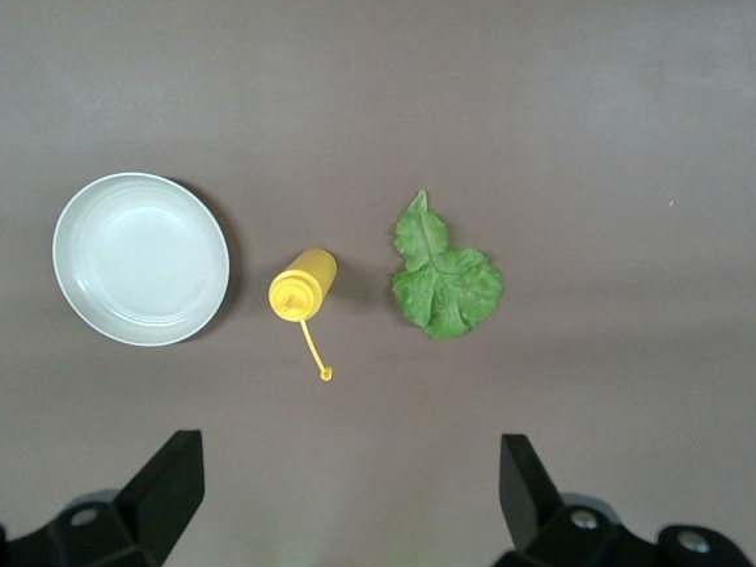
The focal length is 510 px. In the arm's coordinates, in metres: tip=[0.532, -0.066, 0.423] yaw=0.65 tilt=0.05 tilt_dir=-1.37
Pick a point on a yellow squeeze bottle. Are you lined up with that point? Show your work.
Yellow squeeze bottle: pixel (300, 286)
Going straight down, the gripper lands at: (384, 254)
Offset right in the image ≈ -0.069 m
Offset up in the image ≈ -0.004 m
Image right, in the arm's axes = (cos(yaw), sin(yaw)) = (cos(0.65), sin(0.65)) = (0.796, 0.605)
Image up, in the arm's axes = (-sin(yaw), cos(yaw)) = (-0.605, 0.796)
Move = offset right × image right + offset up × image up = -0.069 × (0.796, 0.605) + (-0.004) × (-0.605, 0.796) = (-0.053, -0.045) m
Target = tip + move = (0.532, -0.066) + (-0.053, -0.045) = (0.479, -0.111) m
Distance to move = √((-0.053)² + (-0.045)²) = 0.070 m
Lined up (within 0.02 m)? 0.070 ≥ 0.02, so no
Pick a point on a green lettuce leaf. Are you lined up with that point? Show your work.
Green lettuce leaf: pixel (448, 288)
Going straight down, the gripper lands at: (384, 254)
Offset right in the image ≈ 0.073 m
Offset up in the image ≈ -0.038 m
Image right, in the arm's axes = (cos(yaw), sin(yaw)) = (cos(0.65), sin(0.65)) = (0.796, 0.605)
Image up, in the arm's axes = (-sin(yaw), cos(yaw)) = (-0.605, 0.796)
Move = offset right × image right + offset up × image up = 0.073 × (0.796, 0.605) + (-0.038) × (-0.605, 0.796) = (0.081, 0.014) m
Target = tip + move = (0.532, -0.066) + (0.081, 0.014) = (0.613, -0.052) m
Distance to move = √(0.081² + 0.014²) = 0.082 m
Lined up (within 0.02 m)? 0.082 ≥ 0.02, so no
